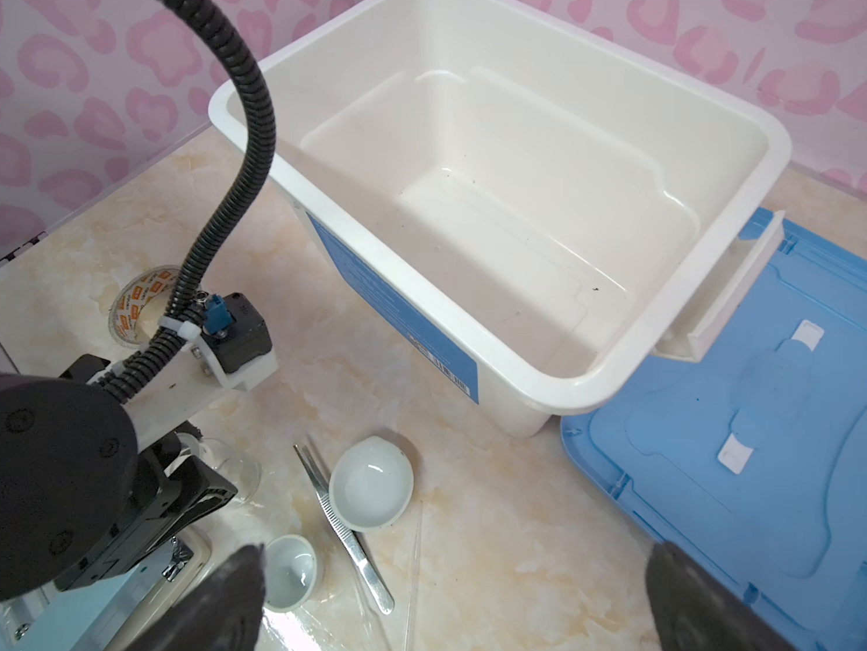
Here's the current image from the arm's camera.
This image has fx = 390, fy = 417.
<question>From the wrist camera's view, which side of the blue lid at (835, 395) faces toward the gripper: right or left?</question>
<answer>Left.</answer>
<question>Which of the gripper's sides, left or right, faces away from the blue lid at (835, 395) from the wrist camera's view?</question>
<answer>Left.</answer>
